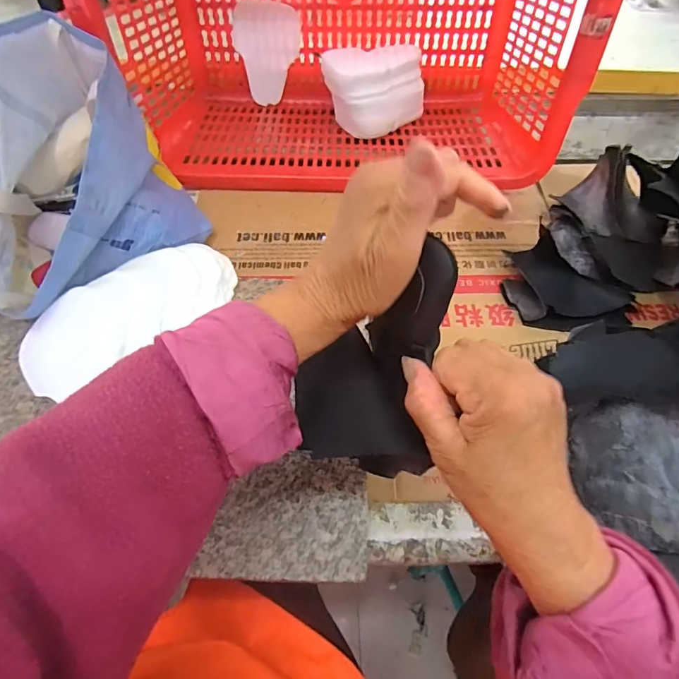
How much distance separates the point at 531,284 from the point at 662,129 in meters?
0.512

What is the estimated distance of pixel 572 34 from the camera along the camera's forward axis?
0.509m

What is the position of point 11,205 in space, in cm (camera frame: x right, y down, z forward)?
(-32.6, -13.4, 44.2)

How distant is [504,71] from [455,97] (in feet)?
0.275

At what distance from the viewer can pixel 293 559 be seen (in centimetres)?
35.5

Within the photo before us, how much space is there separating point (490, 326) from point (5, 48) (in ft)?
1.976

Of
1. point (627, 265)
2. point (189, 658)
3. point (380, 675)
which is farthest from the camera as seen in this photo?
point (380, 675)

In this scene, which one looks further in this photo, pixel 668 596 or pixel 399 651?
pixel 399 651

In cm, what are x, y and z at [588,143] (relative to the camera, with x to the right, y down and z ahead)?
(41.0, -32.3, 71.3)

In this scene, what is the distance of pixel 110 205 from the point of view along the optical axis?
449mm

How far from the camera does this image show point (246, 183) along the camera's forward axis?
0.612 metres

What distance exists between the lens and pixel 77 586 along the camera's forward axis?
0.197m

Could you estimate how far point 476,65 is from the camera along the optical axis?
27.43 inches

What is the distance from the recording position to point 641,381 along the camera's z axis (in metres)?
0.366

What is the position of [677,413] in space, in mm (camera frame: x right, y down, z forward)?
(274, 60, 355)

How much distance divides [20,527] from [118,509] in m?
0.036

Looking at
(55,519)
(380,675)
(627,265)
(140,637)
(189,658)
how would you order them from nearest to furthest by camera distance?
1. (55,519)
2. (140,637)
3. (189,658)
4. (627,265)
5. (380,675)

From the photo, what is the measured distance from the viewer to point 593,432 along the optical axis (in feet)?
1.233

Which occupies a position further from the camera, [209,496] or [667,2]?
[667,2]

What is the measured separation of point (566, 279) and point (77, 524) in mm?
521

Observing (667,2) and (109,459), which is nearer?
(109,459)

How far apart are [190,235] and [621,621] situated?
1.652ft

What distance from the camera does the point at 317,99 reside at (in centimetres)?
73.5
